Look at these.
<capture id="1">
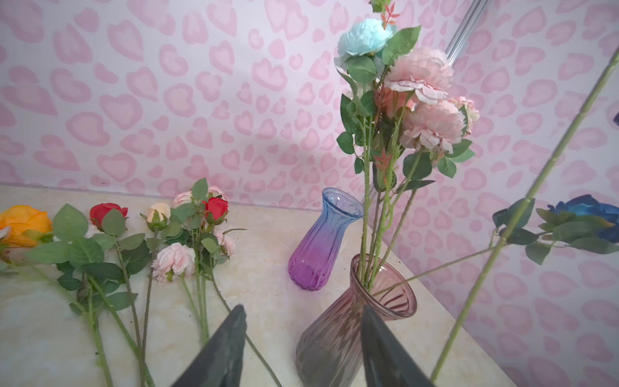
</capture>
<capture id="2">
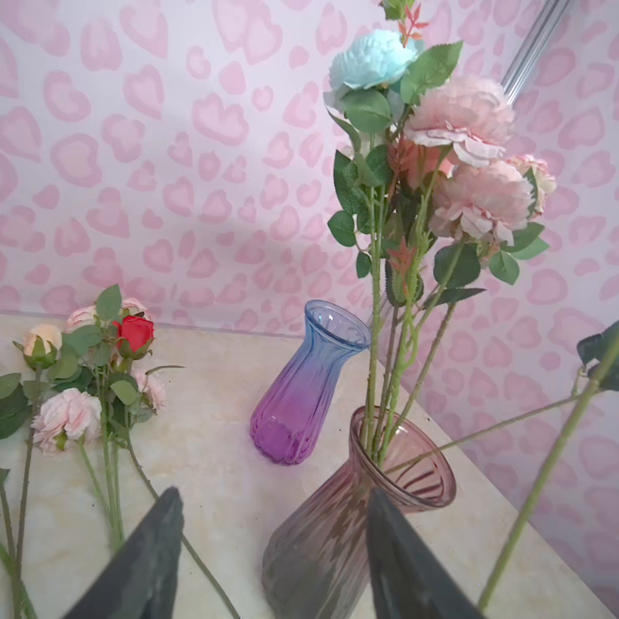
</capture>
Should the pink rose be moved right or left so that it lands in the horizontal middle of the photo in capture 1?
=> right
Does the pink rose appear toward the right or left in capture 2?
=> left
